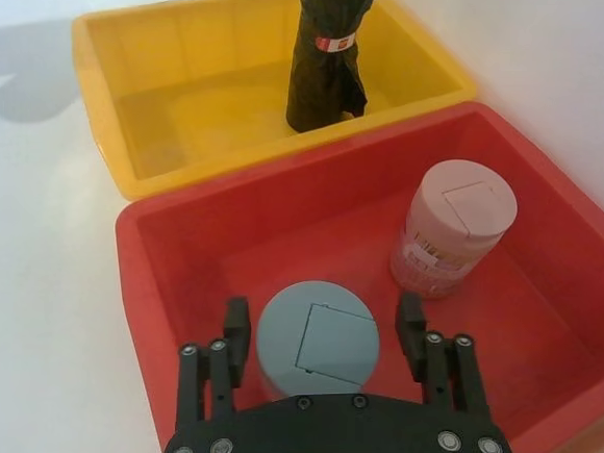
Query: Point to the grey-lidded jar. Format: JSON
Result: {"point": [316, 338]}
Query: How far into the scene is the point at (x=420, y=39), counting from the camera, in cm? Format: JSON
Result: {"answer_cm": 29.7}
Query: In this picture, how far from the camera is the point at (x=246, y=322), in cm? Format: JSON
Result: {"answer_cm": 16.4}
